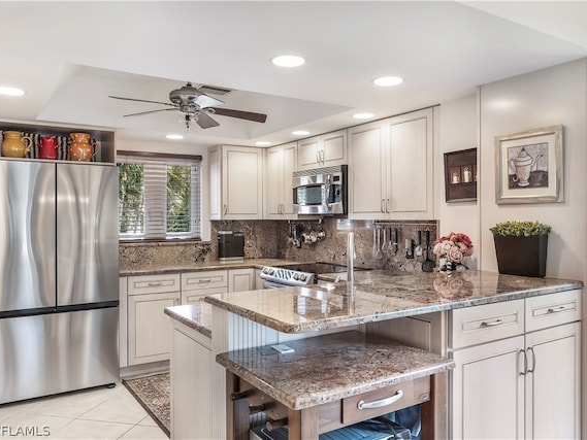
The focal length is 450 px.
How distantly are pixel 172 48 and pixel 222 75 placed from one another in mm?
423

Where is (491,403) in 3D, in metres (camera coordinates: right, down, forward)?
(0.87, 0.80, 1.95)

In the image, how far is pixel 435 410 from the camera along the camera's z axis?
1777mm

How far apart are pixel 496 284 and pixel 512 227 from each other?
1.33 ft

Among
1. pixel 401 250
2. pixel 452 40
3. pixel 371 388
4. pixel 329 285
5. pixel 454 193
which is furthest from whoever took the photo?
pixel 401 250

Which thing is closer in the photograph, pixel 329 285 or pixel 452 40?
pixel 452 40

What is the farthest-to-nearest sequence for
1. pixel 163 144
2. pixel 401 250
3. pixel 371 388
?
pixel 163 144
pixel 401 250
pixel 371 388

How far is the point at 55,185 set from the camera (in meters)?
3.50

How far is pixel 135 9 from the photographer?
1635mm

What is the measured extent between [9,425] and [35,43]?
2.56 metres

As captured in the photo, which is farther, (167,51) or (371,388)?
(167,51)

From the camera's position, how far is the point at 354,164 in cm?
378

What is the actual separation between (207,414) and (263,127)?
109 inches

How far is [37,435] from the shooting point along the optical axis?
9.65ft

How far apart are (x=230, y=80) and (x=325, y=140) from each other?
5.64 ft

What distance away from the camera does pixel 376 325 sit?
2130 mm

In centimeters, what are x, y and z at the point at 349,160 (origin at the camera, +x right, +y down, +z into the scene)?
(48, -51, 384)

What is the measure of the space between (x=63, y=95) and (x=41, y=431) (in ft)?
7.67

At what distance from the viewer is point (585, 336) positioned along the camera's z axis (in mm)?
2247

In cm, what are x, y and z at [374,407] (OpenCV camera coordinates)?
(29, 67, 160)

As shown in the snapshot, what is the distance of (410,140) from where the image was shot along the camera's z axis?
129 inches

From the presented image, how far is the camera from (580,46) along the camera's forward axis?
2.07 m

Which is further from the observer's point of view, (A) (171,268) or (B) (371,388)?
(A) (171,268)
